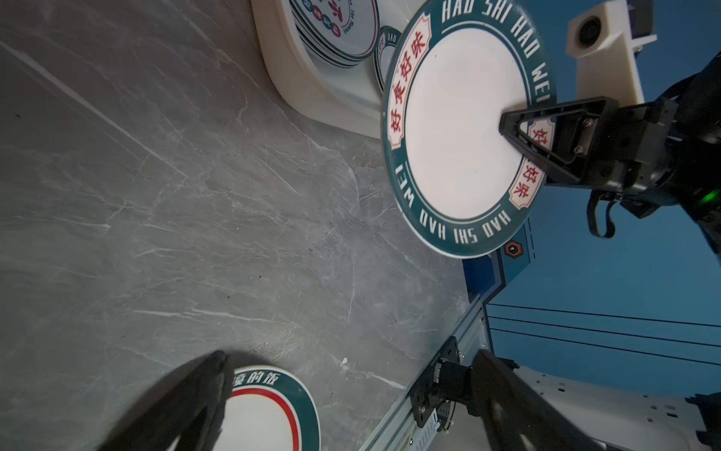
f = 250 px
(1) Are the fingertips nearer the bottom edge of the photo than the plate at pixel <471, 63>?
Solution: yes
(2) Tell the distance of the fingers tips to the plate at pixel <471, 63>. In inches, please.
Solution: 8.2
